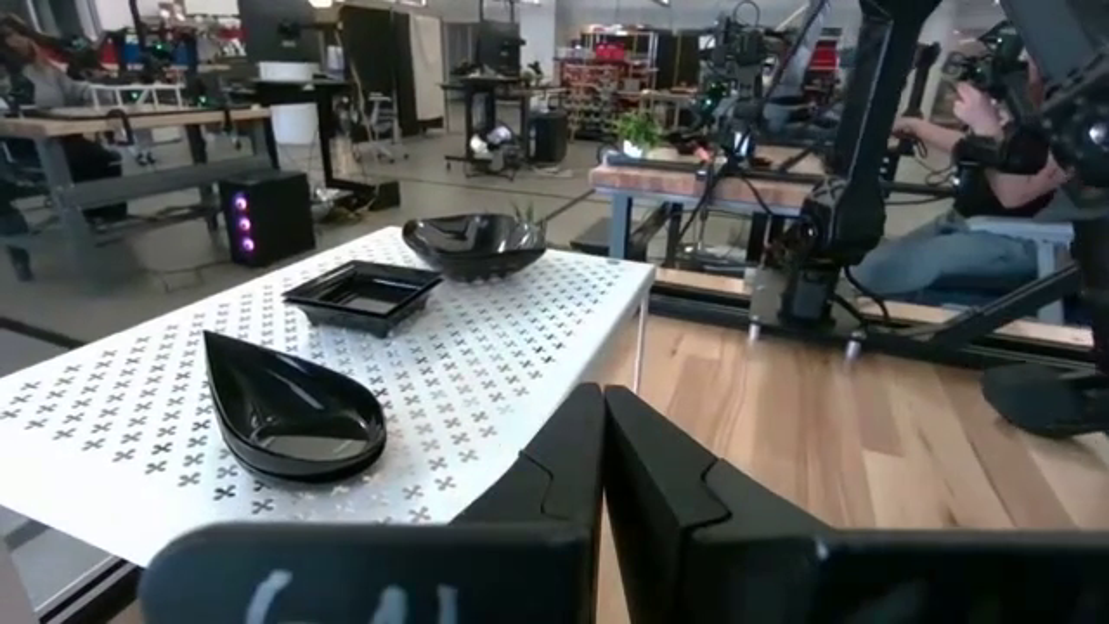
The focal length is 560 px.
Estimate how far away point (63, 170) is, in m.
2.724
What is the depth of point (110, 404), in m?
0.235
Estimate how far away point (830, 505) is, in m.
0.421
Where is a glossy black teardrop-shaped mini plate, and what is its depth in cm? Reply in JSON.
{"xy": [302, 418], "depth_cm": 20.9}
